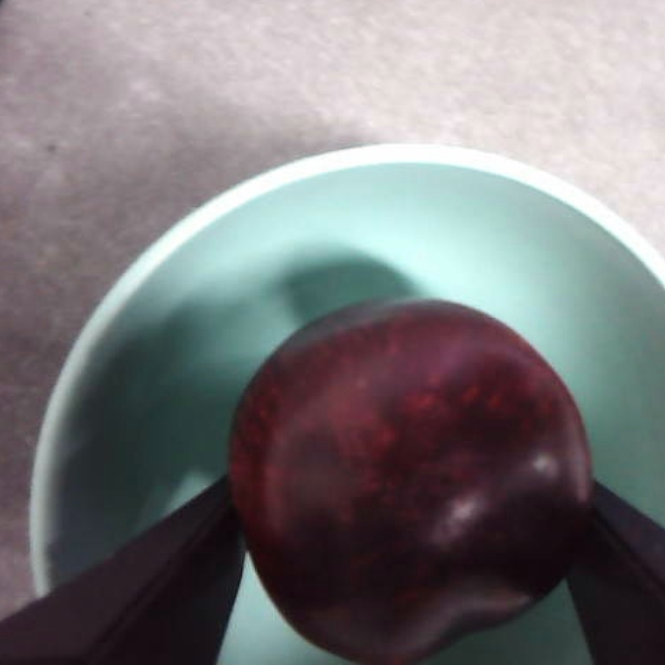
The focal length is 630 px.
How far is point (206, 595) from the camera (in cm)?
9.9
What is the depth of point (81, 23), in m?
0.157
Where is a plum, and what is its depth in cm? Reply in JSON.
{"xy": [412, 479], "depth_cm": 8.4}
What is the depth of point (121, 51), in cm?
15.8
